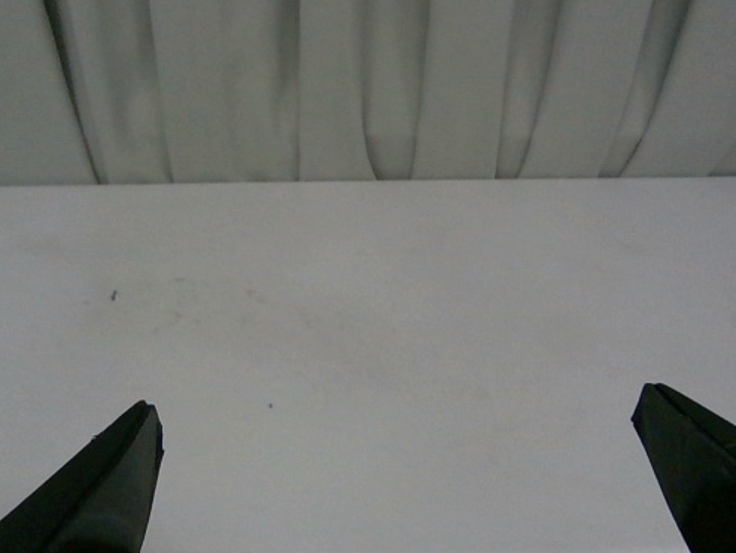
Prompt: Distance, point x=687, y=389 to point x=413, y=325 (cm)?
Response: ~19.9 centimeters.

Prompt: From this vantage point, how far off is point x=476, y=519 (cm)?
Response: ~33.4 centimeters.

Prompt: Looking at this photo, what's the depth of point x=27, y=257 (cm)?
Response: ~56.6 centimeters.

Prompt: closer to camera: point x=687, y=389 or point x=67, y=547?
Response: Point x=67, y=547.

